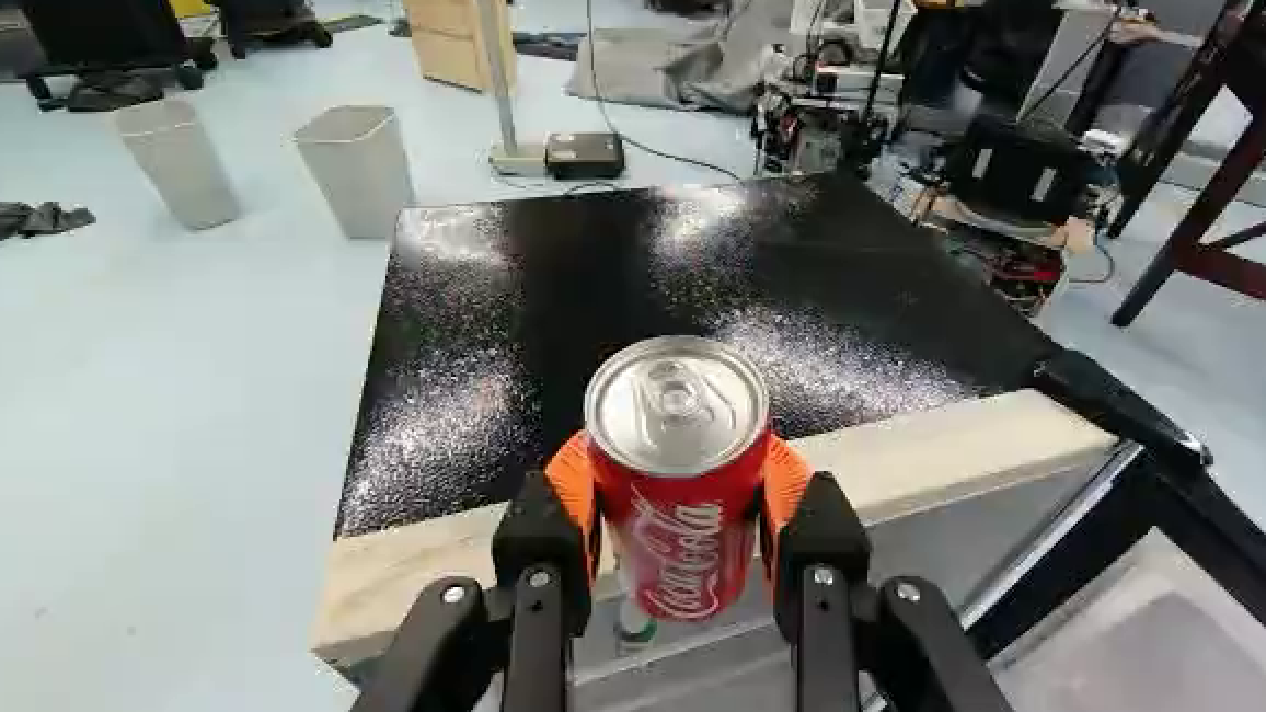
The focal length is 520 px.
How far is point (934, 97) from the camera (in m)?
2.471
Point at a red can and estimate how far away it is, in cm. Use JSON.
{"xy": [677, 406], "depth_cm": 16.4}
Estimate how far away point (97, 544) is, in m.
1.000
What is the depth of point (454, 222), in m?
0.471
